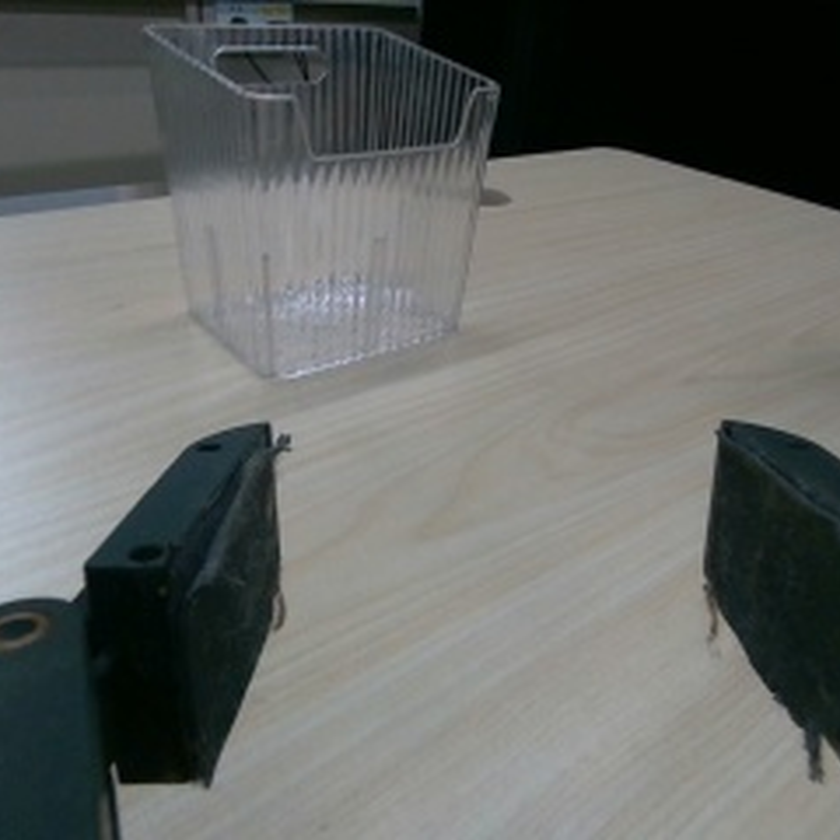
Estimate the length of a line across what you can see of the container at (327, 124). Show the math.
Actual span ≈ 12.1 cm
Edge pixels: (173, 201), (477, 201)
Apparent span = 477 - 173 = 304 px
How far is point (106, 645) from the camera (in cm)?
6.7
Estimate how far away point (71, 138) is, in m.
1.314
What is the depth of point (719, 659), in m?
0.191
